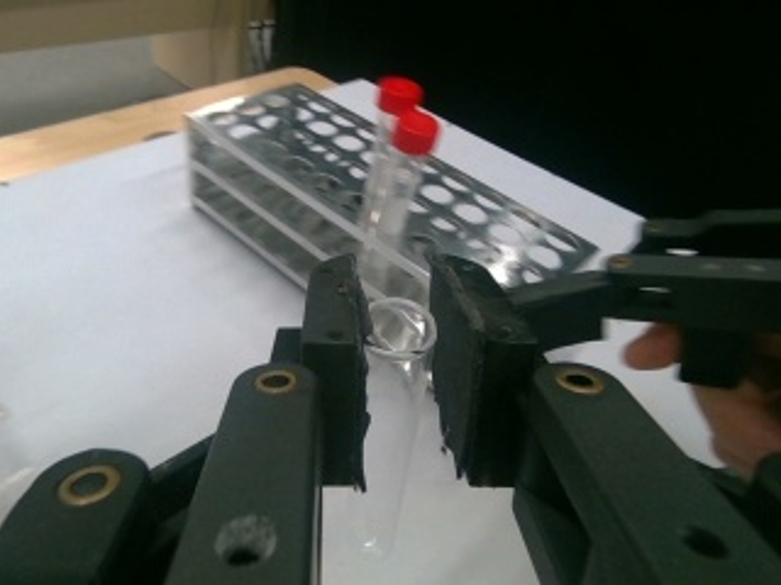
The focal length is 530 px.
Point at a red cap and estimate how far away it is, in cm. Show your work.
Location: (416, 132)
Edge pixels: (396, 125), (435, 139)
Size in pixels = √((435 − 396)² + (139 − 125)²) = 41 px
Physical size ≈ 1.8 cm
Distance from the camera = focal length × physical size / size in pixels = 530 × 1.8 / 41 = 23.3 cm
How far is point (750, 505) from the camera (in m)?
0.060
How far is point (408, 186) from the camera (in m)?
0.252
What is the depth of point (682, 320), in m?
0.157
